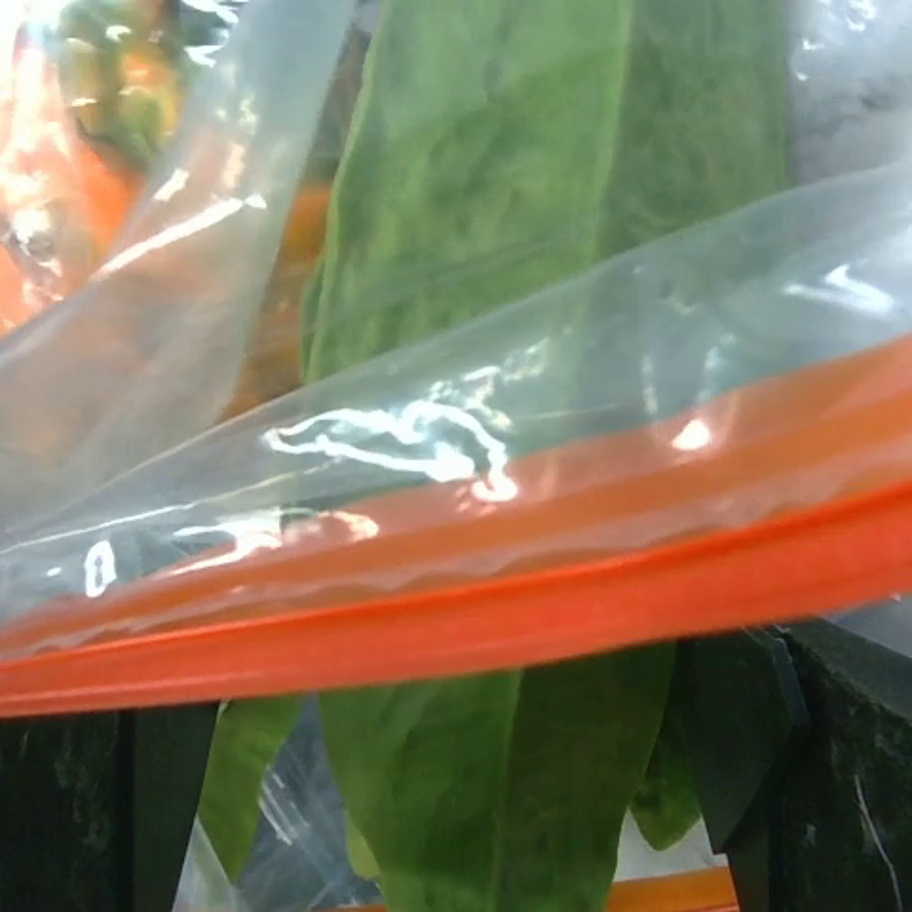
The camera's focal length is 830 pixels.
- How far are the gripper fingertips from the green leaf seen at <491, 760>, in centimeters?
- 4.2 centimeters
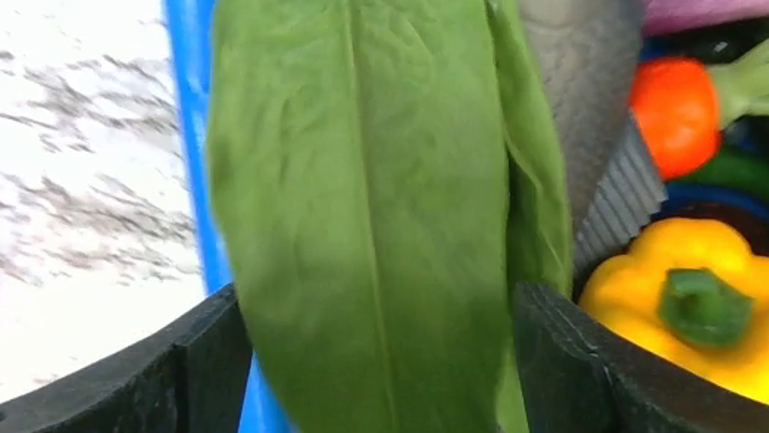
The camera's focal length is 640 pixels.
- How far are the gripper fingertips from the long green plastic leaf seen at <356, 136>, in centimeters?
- 3.8 centimeters
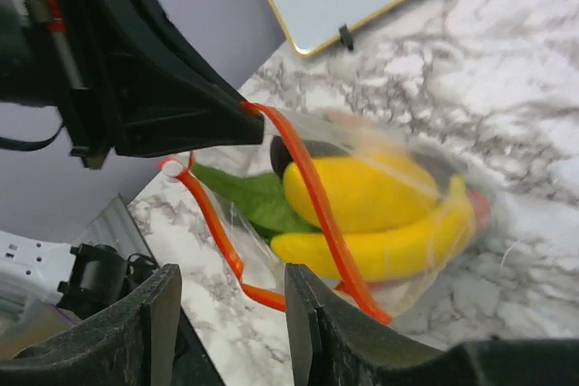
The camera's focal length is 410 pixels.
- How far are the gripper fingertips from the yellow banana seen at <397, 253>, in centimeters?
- 15.5 centimeters
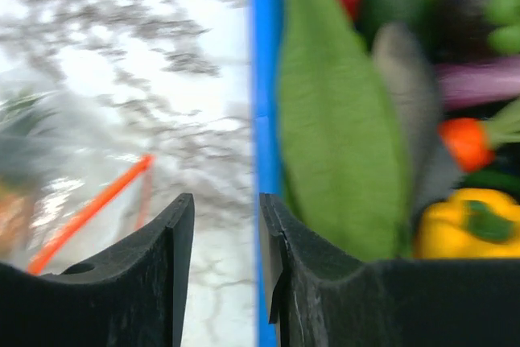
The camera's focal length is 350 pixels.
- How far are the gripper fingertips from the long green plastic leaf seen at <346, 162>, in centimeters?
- 8.5 centimeters
